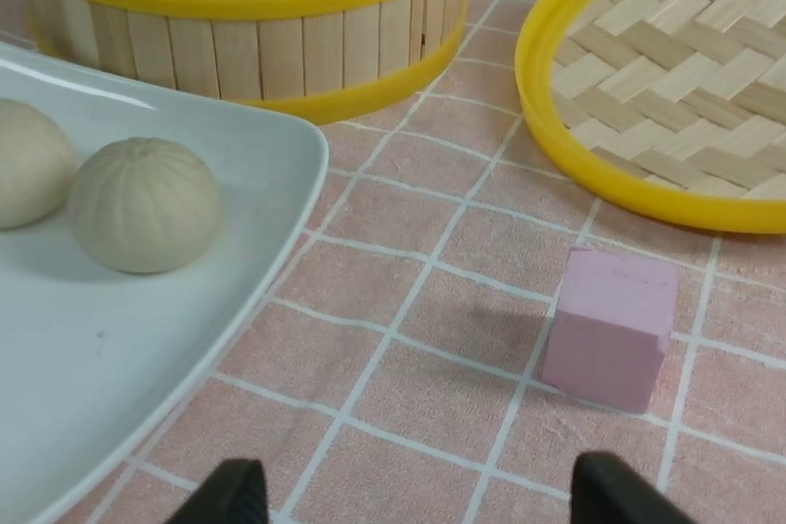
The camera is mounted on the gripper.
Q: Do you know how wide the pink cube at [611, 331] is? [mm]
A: around 34 millimeters
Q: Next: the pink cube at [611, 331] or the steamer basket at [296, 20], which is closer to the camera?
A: the pink cube
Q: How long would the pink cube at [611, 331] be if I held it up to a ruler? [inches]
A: around 2 inches
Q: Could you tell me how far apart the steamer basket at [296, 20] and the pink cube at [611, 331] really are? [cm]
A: around 19 centimeters
